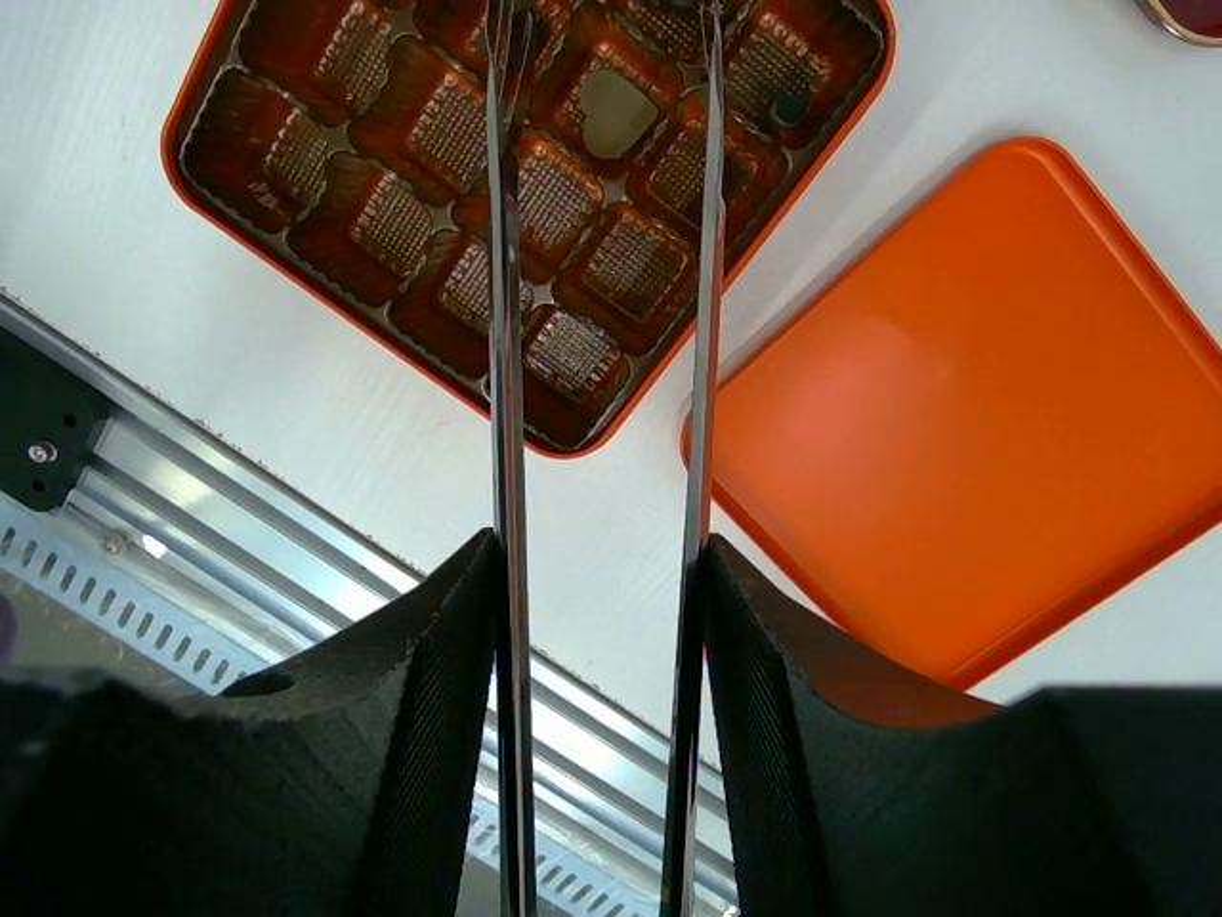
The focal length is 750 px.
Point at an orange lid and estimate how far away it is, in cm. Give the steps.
Pixel: (974, 440)
Edges: (810, 594), (1163, 279)
Size in the image = sqrt((1163 - 810)^2 + (594 - 279)^2) = 473 px
Actual size ≈ 18.8 cm
Distance = focal length * actual size / size in the image = 750 * 18.8 / 473 = 29.8 cm
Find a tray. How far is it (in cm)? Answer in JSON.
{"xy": [325, 128], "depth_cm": 27.5}
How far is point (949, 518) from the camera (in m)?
0.325
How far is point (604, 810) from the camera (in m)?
0.396
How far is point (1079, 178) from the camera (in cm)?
27.4
